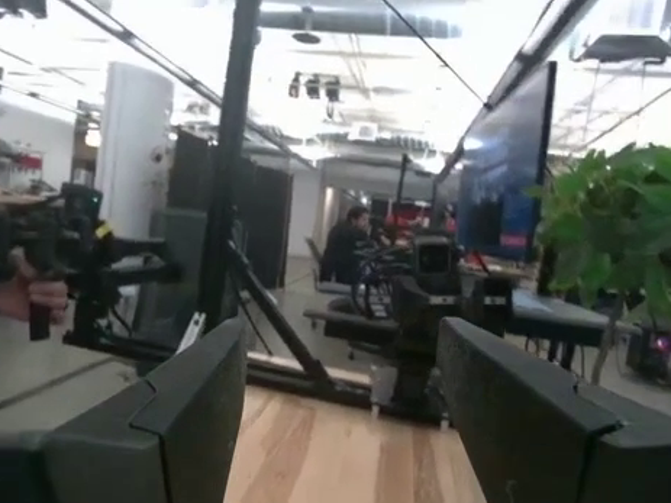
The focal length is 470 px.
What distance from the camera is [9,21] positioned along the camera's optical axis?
3978mm

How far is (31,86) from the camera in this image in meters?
4.206

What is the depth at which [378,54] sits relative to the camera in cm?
451.0

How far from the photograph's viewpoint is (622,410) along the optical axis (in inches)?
2.62

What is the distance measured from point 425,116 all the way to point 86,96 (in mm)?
3268

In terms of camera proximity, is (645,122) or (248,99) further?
(645,122)

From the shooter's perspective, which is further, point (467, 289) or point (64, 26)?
point (64, 26)

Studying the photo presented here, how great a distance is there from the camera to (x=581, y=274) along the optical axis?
50.1cm

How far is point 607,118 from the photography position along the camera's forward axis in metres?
3.882

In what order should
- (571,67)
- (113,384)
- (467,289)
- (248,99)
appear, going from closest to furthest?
(467,289) → (248,99) → (113,384) → (571,67)

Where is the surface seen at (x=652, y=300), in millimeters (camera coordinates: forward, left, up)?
(465, -298, -47)

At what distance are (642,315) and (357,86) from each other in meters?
4.415

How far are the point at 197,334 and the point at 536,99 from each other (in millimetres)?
881

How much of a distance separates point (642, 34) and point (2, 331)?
4.953 m

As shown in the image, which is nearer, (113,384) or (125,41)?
(113,384)

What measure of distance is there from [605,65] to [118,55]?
4.133 m

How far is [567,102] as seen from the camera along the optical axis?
12.797ft

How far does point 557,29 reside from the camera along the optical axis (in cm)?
287.4

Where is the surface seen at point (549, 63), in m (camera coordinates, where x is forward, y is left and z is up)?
(1.020, -0.446, 0.393)

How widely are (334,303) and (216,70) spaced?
12.856 ft

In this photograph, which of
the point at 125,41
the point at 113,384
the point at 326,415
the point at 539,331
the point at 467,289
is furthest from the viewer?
the point at 125,41

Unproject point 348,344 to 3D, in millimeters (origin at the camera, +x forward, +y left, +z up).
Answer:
(1174, -30, -230)

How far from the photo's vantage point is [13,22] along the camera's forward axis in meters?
4.025
